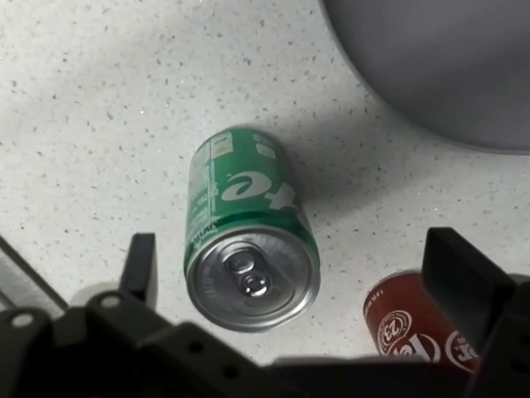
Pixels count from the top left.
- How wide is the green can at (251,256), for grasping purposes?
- 5.1 centimeters.
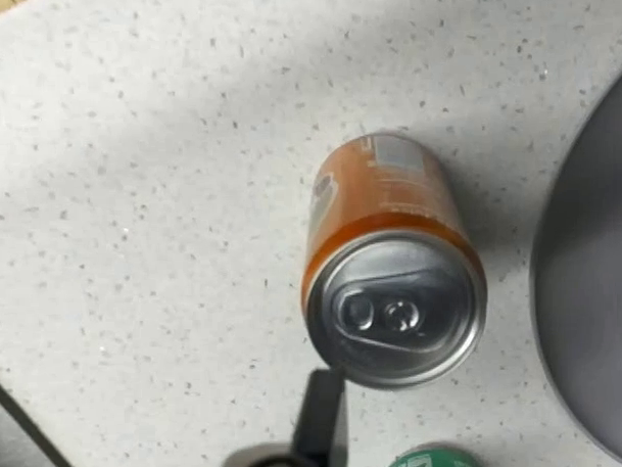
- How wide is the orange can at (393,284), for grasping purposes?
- 5.1 centimeters.
